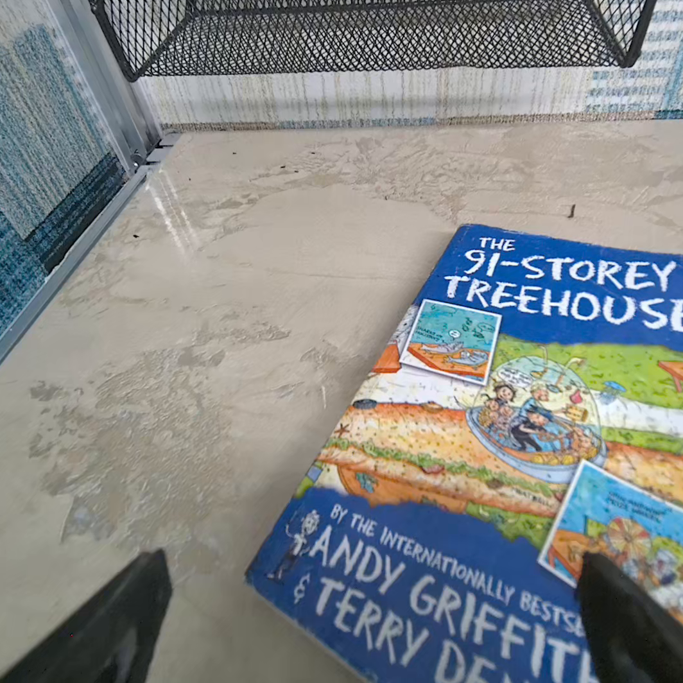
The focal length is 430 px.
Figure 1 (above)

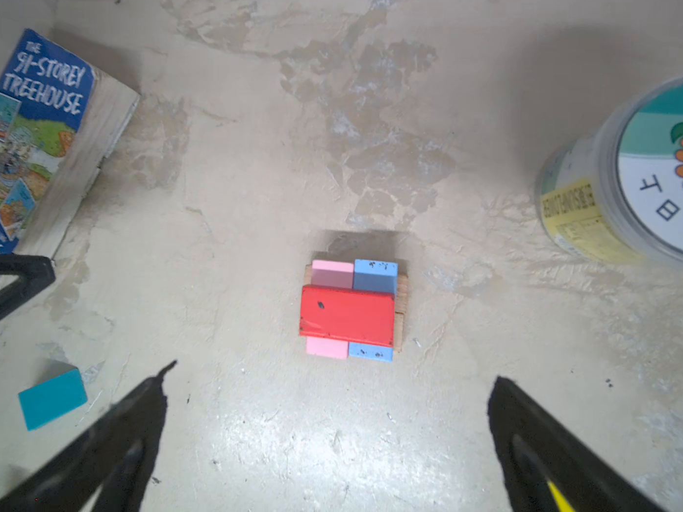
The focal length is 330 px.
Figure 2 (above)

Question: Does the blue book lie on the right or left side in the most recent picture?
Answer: left

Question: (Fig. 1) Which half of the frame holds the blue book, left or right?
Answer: right

